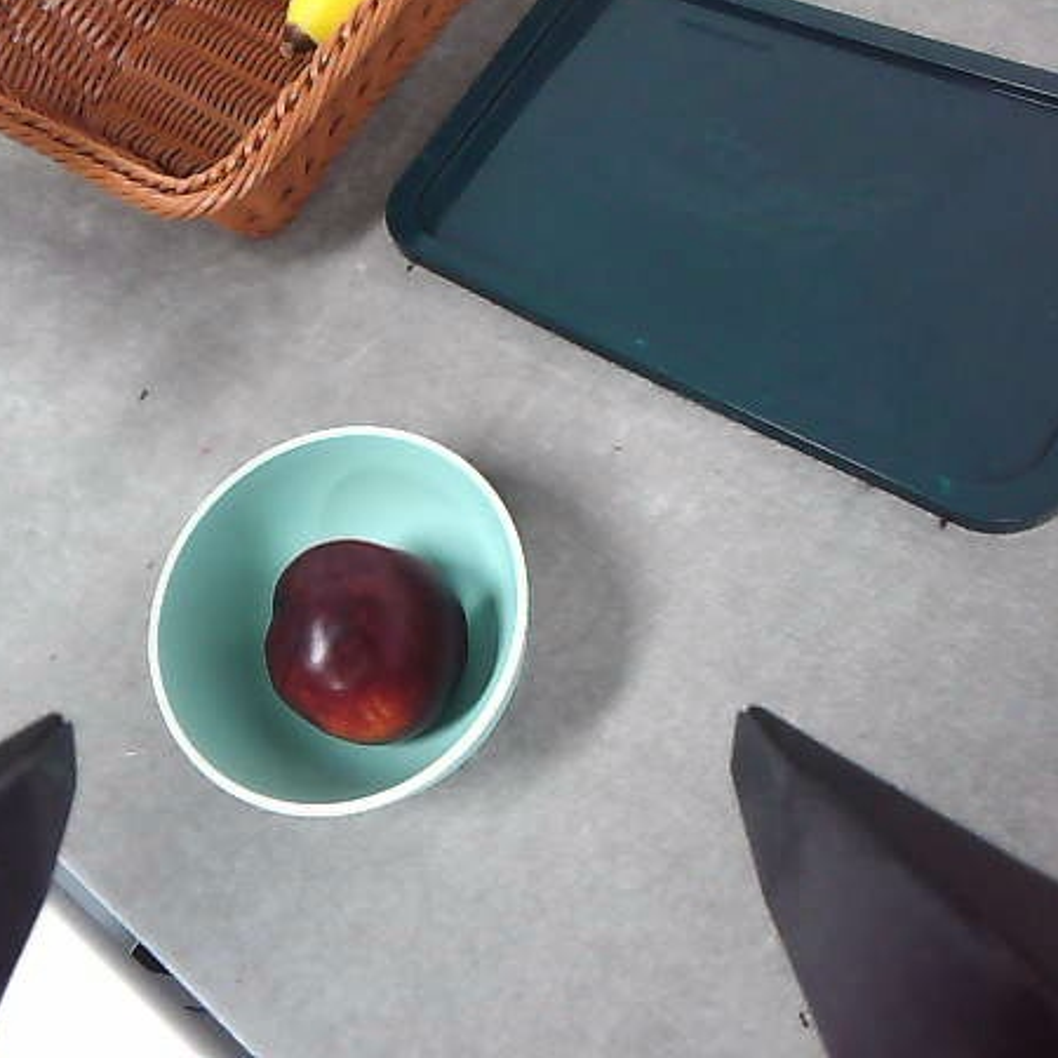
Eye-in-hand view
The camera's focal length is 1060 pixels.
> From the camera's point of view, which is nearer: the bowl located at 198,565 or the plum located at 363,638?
The plum is in front.
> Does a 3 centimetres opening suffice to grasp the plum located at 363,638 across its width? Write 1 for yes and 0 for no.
0
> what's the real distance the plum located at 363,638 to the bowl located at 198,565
~78 millimetres
